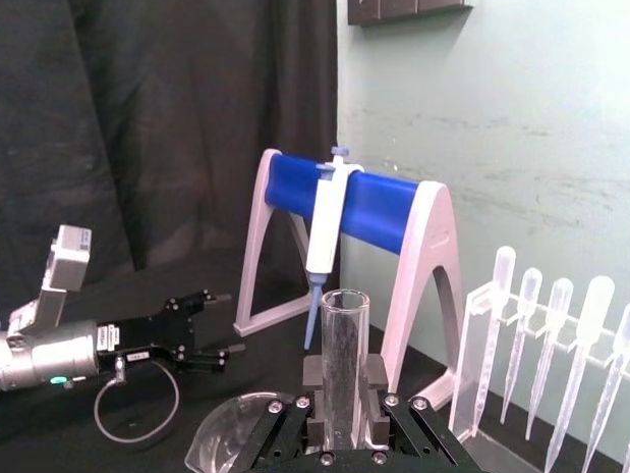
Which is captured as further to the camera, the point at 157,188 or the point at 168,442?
the point at 157,188

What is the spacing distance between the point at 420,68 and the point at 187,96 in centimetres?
45.1

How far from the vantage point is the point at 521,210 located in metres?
0.694

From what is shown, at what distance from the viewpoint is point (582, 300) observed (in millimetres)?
656

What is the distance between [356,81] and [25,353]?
0.769 meters

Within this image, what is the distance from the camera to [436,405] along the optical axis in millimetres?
461

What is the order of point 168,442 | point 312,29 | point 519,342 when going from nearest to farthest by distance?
point 519,342 < point 168,442 < point 312,29

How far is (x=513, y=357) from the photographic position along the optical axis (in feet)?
1.124

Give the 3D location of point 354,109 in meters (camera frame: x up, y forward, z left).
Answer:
(0.286, 0.904, -0.089)

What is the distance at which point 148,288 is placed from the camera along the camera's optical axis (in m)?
0.751

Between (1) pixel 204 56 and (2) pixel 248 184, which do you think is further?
(2) pixel 248 184

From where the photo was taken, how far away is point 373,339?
0.606 meters

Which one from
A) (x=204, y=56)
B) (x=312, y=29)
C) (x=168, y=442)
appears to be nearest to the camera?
(x=168, y=442)

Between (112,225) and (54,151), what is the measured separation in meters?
0.165

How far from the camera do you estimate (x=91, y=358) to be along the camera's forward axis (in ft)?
1.283

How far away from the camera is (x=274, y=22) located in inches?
31.92

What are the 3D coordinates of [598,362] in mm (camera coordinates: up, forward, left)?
(-88, 278, -198)

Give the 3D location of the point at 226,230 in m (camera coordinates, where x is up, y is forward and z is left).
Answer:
(0.013, 0.930, 0.205)

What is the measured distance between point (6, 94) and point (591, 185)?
0.898 meters

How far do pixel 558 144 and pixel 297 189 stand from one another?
1.388 feet

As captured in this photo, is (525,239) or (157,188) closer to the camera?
(525,239)

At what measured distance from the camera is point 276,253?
100.5 centimetres

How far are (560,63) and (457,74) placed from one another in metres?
0.165
